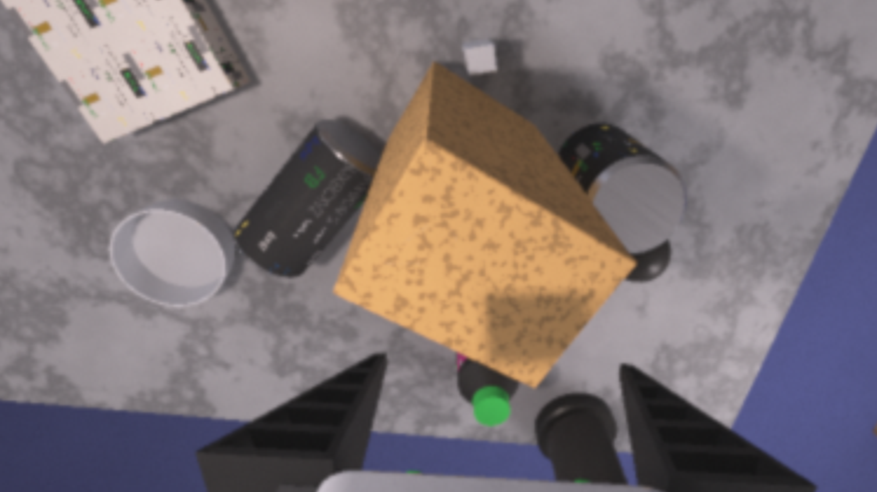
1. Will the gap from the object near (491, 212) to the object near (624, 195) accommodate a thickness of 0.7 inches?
Yes
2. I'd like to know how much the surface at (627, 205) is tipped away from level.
0 degrees
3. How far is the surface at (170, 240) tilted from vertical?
90 degrees
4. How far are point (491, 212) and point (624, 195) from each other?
7.3 inches
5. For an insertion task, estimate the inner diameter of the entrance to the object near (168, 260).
3.4 inches
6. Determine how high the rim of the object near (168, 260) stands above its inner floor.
1.1 inches
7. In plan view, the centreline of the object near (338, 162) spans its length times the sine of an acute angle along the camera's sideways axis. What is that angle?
39 degrees
